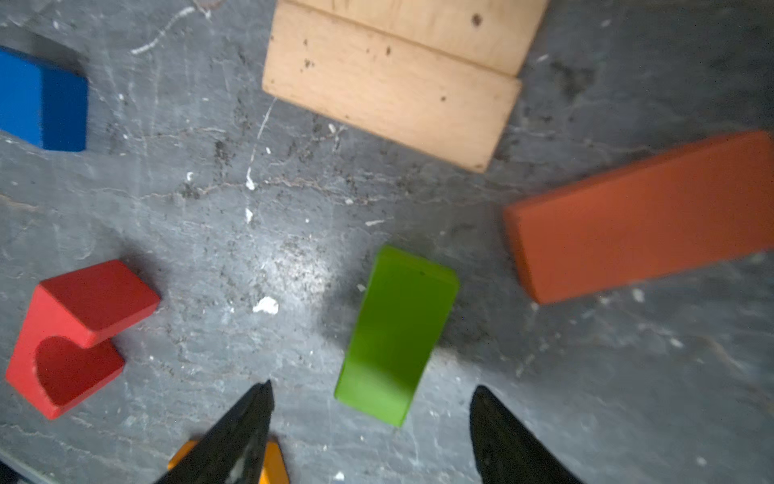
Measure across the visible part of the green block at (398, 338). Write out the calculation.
Real size ≈ 2.8 cm
Opposite edges: (356, 322), (431, 351)
Size in pixels = √((431 − 356)² + (351 − 322)²) = 80 px
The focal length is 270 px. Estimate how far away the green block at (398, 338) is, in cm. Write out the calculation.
Distance from the camera = focal length × real size ÷ size in pixels = 270 × 2.8 ÷ 80 = 9.4 cm
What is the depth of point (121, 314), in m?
0.12
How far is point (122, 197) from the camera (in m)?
0.12
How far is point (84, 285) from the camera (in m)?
0.11
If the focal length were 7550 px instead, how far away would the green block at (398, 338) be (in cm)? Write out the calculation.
Distance from the camera = focal length × real size ÷ size in pixels = 7550 × 2.8 ÷ 80 = 264.2 cm
